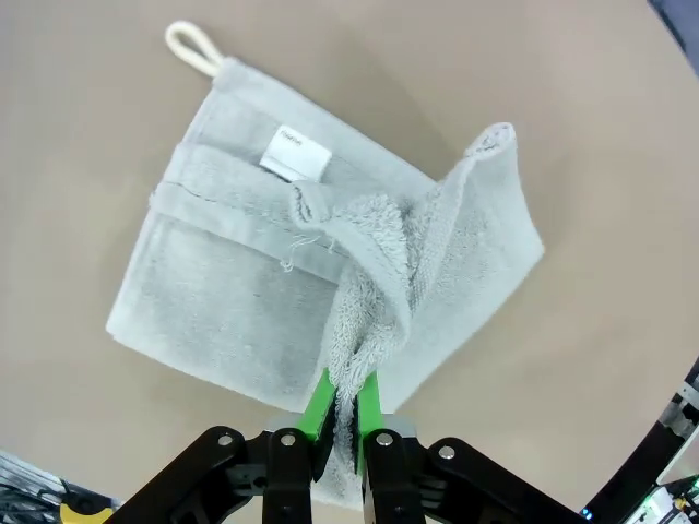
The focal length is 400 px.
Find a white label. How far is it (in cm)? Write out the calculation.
Position in the image: (295, 157)
Endpoints: (269, 143), (322, 172)
Size in pixels = √((322 - 269)² + (172 - 143)²) = 60 px
Real size ≈ 3.2 cm
Distance from the camera = focal length · real size / size in pixels = 400 · 3.2 / 60 = 21.3 cm
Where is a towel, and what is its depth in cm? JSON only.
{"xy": [226, 284], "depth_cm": 21.8}
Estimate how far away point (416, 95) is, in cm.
20.1
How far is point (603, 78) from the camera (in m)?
0.219
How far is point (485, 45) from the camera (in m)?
0.197
